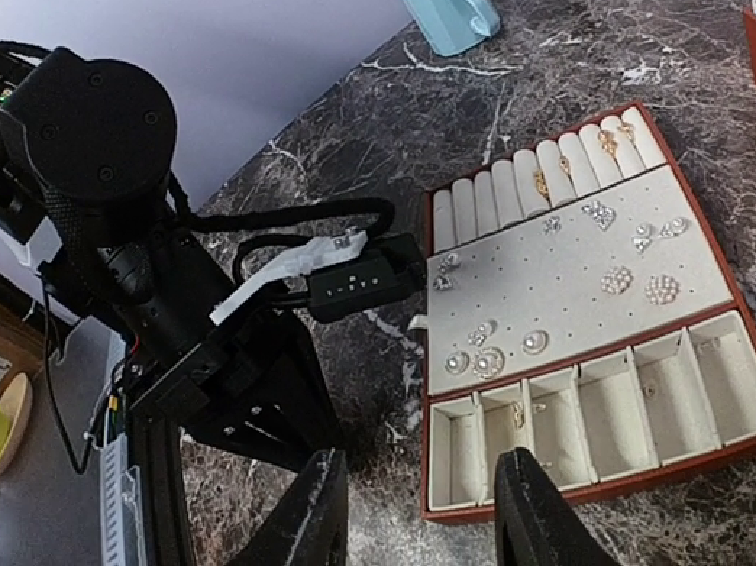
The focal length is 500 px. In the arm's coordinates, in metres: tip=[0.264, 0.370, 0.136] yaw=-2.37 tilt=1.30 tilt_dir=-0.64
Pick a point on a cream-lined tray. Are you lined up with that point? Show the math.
Cream-lined tray: pixel (633, 384)
Going straight down, the gripper lands at: (576, 538)
Offset right in the image ≈ 0.039 m
Offset up in the image ≈ 0.053 m
Image right, in the arm's axes = (cos(yaw), sin(yaw)) = (cos(-2.37), sin(-2.37)) = (-0.717, -0.697)
Image up, in the arm's axes = (-sin(yaw), cos(yaw)) = (0.697, -0.717)
Move = offset right × image right + offset up × image up = 0.039 × (-0.717, -0.697) + 0.053 × (0.697, -0.717) = (0.009, -0.065) m
Goal = tip + move = (0.264, 0.370) + (0.009, -0.065) = (0.273, 0.305) m
Length of the move = √(0.009² + (-0.065)²) = 0.066 m
Lined up (within 0.02 m)? 0.066 ≥ 0.02, so no
